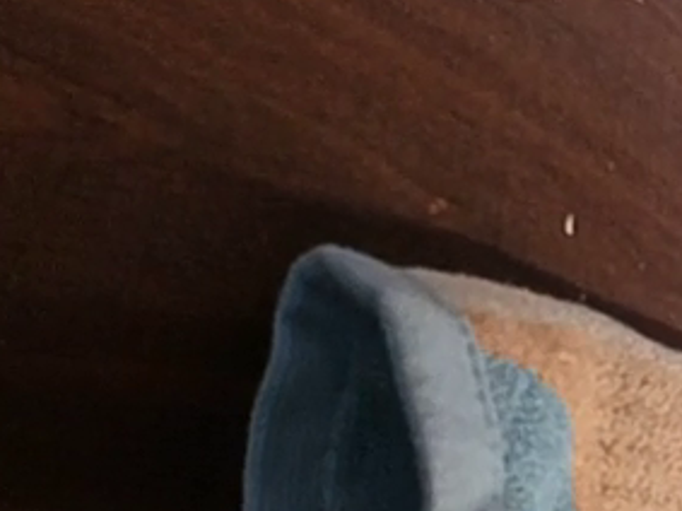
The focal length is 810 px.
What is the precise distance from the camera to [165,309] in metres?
0.121

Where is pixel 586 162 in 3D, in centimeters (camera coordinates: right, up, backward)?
(5.7, 2.3, -18.4)

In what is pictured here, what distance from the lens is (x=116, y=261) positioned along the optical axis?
0.118 metres

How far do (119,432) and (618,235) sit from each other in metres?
0.127

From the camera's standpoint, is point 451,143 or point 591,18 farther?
point 591,18

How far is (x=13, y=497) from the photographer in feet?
0.342

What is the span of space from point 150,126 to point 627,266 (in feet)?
0.394

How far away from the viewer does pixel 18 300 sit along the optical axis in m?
0.109

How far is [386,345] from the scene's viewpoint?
111 millimetres

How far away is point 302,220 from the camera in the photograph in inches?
5.41

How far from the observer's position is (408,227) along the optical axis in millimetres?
151

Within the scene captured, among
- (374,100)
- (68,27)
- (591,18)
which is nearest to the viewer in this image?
(68,27)

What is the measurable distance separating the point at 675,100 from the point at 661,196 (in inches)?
1.23

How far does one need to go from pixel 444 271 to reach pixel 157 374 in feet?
0.199

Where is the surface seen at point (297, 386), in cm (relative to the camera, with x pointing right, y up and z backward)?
(-0.7, -2.0, -12.3)

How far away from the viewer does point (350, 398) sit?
12.4 centimetres

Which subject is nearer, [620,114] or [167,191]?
[167,191]

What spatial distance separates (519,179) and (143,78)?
0.274ft

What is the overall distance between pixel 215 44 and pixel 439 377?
0.066m

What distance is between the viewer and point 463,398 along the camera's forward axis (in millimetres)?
109

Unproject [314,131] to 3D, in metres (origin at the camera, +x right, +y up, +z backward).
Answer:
(-0.005, 0.021, -0.141)

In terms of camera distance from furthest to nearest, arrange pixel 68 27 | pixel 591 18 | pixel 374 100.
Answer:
pixel 591 18 → pixel 374 100 → pixel 68 27
